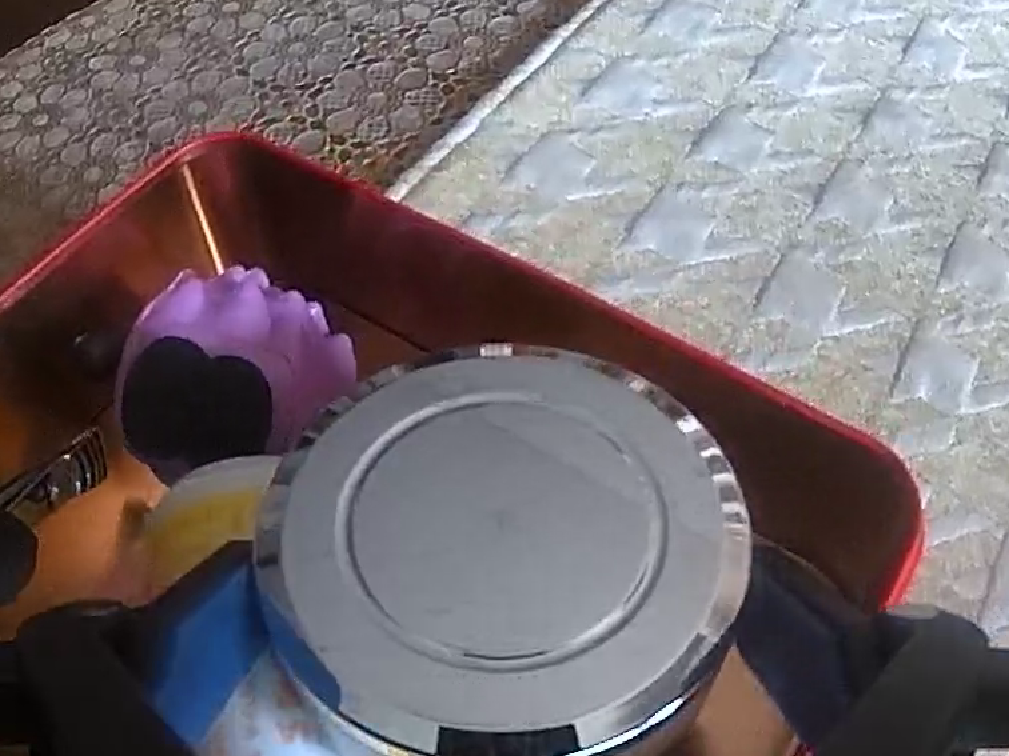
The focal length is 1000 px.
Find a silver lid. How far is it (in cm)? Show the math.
Pixel: (502, 555)
Edges: (255, 555), (749, 555)
Span in pixels = 749 - 255 = 494 px
True span ≈ 5.7 cm
Depth = focal length · true span / span in pixels = 1000 · 5.7 / 494 = 11.5 cm
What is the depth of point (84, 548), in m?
0.22
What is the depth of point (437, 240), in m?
0.20
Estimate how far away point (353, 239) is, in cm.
22.3
